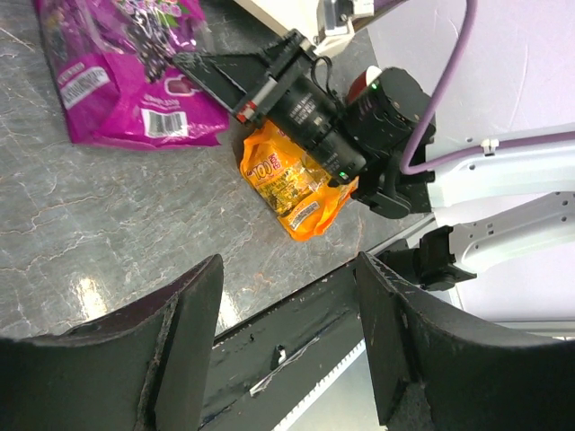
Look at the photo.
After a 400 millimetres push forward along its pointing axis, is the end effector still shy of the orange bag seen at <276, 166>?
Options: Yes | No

No

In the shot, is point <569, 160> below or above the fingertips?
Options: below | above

above

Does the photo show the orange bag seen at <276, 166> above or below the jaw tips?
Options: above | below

above

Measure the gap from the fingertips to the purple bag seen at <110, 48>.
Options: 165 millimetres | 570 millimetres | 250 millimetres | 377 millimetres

250 millimetres

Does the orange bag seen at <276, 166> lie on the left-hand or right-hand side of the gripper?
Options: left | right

left

